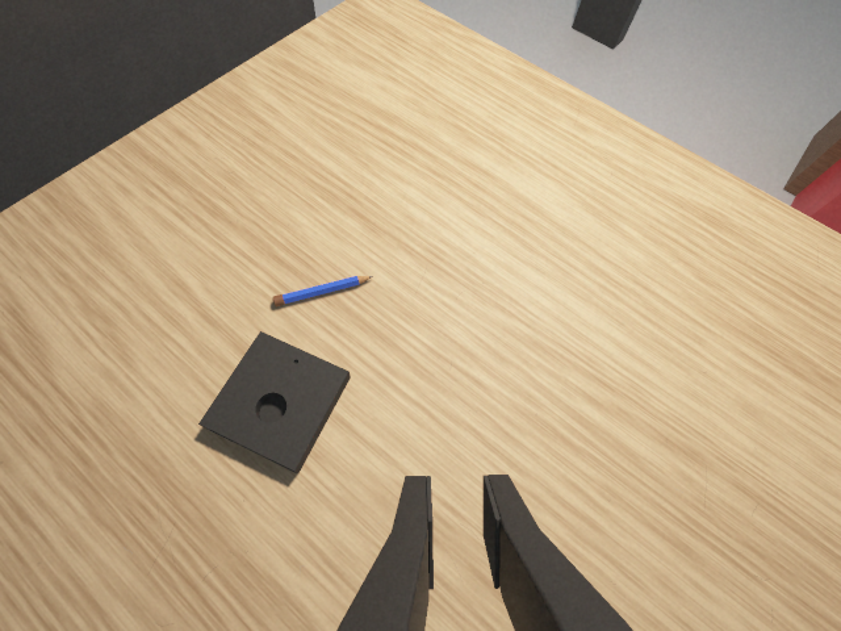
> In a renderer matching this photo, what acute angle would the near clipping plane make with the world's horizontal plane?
About 26 degrees.
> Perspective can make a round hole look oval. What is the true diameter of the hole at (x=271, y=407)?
About 1.0 inches.
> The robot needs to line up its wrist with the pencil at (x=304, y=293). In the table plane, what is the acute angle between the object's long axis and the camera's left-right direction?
About 19 degrees.
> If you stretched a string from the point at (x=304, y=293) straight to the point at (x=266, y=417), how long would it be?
About 4.5 inches.
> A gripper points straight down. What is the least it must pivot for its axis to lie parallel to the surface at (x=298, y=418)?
About 90 degrees.
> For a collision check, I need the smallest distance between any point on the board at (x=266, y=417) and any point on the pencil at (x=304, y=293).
About 1.2 inches.
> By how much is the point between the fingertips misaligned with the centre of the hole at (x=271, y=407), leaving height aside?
About 5.6 inches.
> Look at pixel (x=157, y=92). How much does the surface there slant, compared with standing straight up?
About 0 degrees.
